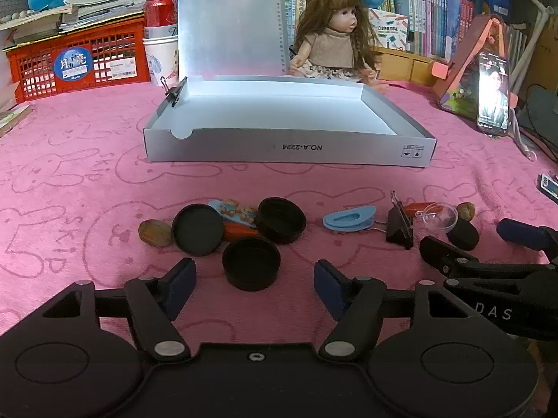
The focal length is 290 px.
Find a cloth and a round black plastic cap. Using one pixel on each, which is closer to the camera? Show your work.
Cloth: pixel (56, 203), depth: about 21.2 cm
Round black plastic cap: pixel (250, 261), depth: about 17.0 cm
Comparison: 17.0 < 21.2
Closer to the camera: round black plastic cap
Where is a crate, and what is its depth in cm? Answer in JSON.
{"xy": [117, 42], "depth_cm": 50.5}
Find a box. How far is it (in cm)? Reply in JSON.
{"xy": [222, 119], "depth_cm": 35.6}
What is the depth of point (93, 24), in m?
0.454
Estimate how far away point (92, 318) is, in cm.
6.6
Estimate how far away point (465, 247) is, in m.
0.186
